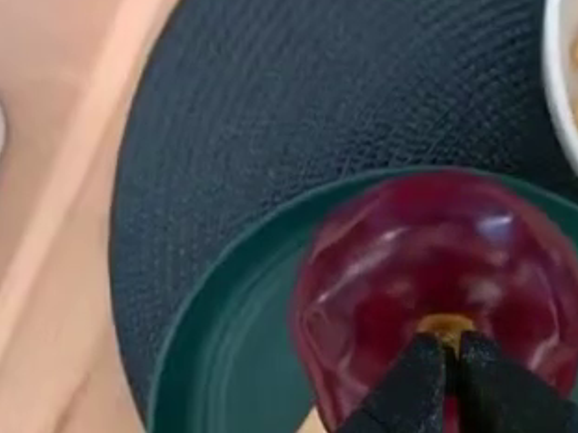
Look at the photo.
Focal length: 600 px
How far does the surface at 472,106 lie from the point of view of this shot?
Options: 22.2 centimetres | 8.7 centimetres | 13.9 centimetres
22.2 centimetres
What is the distance between the camera and the surface at 320,119?
Options: 11.9 centimetres | 23.3 centimetres | 6.1 centimetres | 45.5 centimetres
23.3 centimetres
Say the depth of the surface at 344,123.
Options: 50.3 centimetres | 4.9 centimetres | 10.6 centimetres | 23.1 centimetres
23.1 centimetres
Let me check the distance from the surface at 236,101 to the surface at 472,106.
Options: 9.0 centimetres | 16.8 centimetres
9.0 centimetres
What's the distance between the surface at 344,123 and the surface at 320,119?
0.9 centimetres
What's the depth of the surface at 86,367 in this frame?
Options: 16.0 centimetres | 25.8 centimetres
25.8 centimetres
the depth at the surface at 236,101?
Options: 23.8 centimetres | 43.9 centimetres
23.8 centimetres
